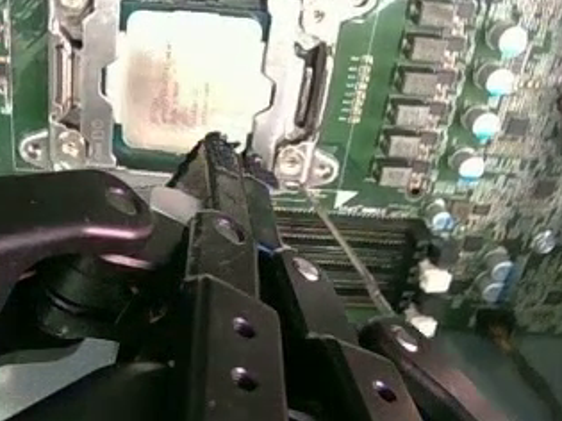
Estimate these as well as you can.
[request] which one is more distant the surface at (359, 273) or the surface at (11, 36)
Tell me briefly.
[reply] The surface at (359, 273) is the more distant one.
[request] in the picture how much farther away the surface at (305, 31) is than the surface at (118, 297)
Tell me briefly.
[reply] About 9.9 centimeters further away.
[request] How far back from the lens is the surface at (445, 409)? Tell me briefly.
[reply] Its depth is about 11.0 centimeters.
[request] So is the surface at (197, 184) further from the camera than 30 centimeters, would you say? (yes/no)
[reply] No.
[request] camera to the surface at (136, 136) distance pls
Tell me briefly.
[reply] 21.3 centimeters from the camera.
